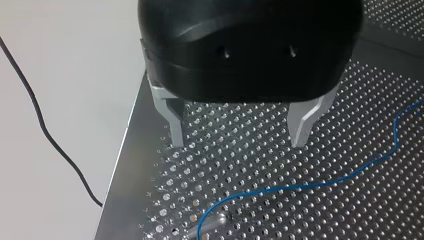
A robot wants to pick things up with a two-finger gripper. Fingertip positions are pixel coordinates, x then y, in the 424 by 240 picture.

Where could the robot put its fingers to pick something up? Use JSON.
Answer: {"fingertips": [[235, 180], [243, 210]]}

